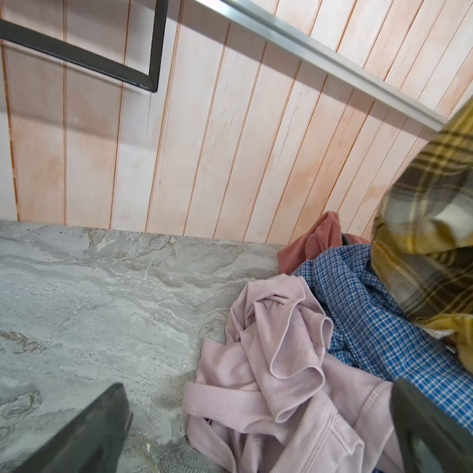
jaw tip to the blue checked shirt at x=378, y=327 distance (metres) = 0.19
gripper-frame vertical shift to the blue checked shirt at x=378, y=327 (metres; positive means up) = -0.09
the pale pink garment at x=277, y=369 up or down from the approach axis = down
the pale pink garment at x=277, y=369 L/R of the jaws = right
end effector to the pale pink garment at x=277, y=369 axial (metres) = 0.12
